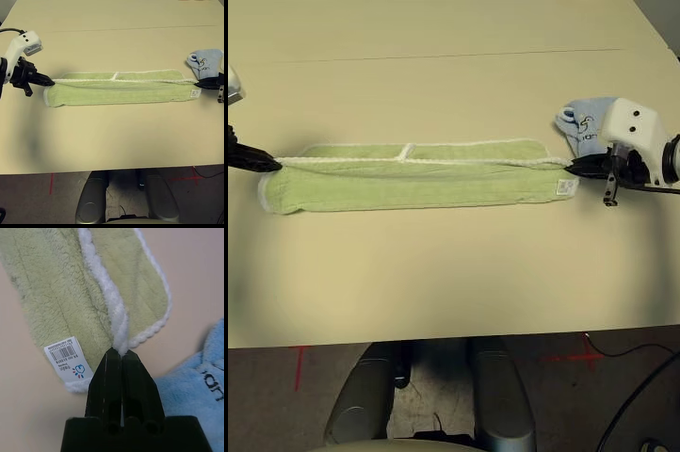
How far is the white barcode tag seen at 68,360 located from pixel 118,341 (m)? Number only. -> 0.043
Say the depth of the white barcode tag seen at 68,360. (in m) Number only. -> 0.136
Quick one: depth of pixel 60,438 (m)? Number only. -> 0.133
